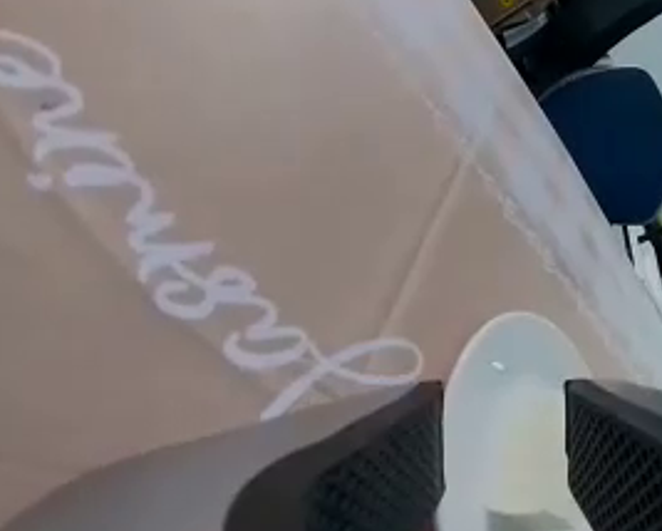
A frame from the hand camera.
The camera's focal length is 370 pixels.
[request] Which would the camera see as farther away: the spot at (626,276) or the spot at (410,284)? Answer in JSON.
[reply] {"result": "spot at (626,276)"}
[request] Distance of the spot at (571,43) from the lens? (in metres) A rough figure will do. Answer in JSON.
[reply] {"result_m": 0.73}
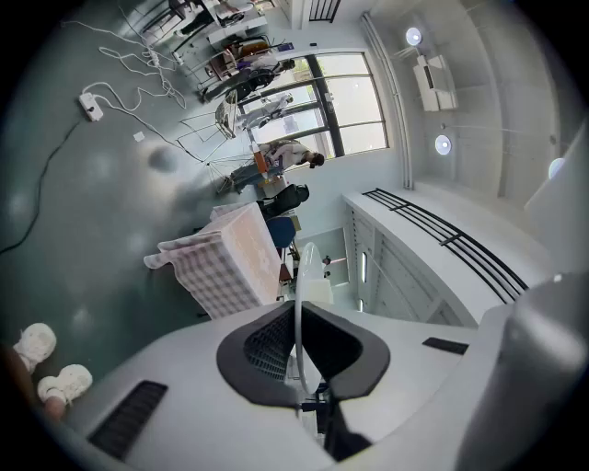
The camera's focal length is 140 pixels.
[request] Which would the camera see as farther away: the spot at (365,260) or the spot at (197,315)? Answer in JSON.
[reply] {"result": "spot at (365,260)"}
[request] Distance of the spot at (320,114) from the lens? (in metres) A rough figure will do. Answer in JSON.
[reply] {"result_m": 3.29}
